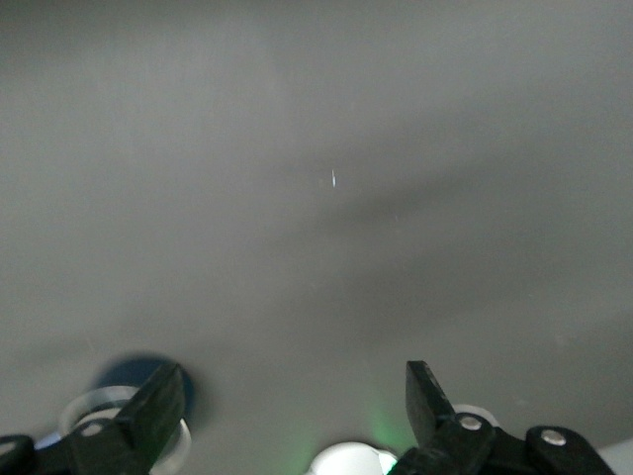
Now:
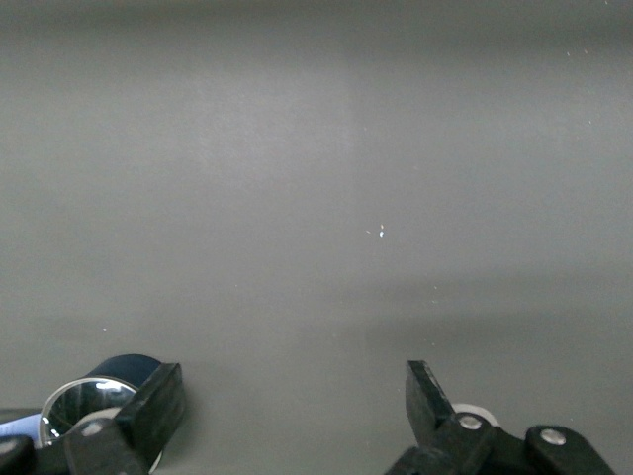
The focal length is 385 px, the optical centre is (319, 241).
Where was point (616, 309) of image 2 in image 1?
[559, 195]
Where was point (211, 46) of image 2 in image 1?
[90, 18]
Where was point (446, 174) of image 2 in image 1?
[386, 106]
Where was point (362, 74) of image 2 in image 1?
[274, 15]
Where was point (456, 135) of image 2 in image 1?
[388, 62]
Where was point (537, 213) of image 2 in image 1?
[480, 124]
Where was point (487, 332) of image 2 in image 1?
[451, 246]
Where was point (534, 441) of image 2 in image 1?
on the gripper
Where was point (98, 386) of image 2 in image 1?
[107, 397]
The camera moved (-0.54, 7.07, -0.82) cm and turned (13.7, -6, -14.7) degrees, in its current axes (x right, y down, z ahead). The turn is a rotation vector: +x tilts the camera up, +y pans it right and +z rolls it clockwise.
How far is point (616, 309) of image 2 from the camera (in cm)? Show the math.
In image 1: (559, 195)
Lens distortion: small
Corrected for the turn = (559, 195) rotated by (-13.7, 6, 14.7) degrees = (617, 361)
Parallax in y = 361 − 309 = 52 px
Pixels from centre = 361 − 241 = 120 px
Depth = (focal length × move down − pixels from centre × move ahead) / parallax = (385 × 7.07 − 120 × (-0.82)) / 52 = (2721.95 − (-98.4)) / 52 = 2820.35 / 52 = 54.2 cm
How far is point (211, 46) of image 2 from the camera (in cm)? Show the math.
In image 1: (90, 18)
Lens distortion: small
Corrected for the turn = (90, 18) rotated by (-13.7, 6, 14.7) degrees = (205, 97)
Parallax in y = 97 − 46 = 51 px
Pixels from centre = 97 − 241 = -144 px
Depth = (focal length × move down − pixels from centre × move ahead) / parallax = (385 × 7.07 − (-144) × (-0.82)) / 51 = (2721.95 − 118.08) / 51 = 2603.87 / 51 = 51.1 cm
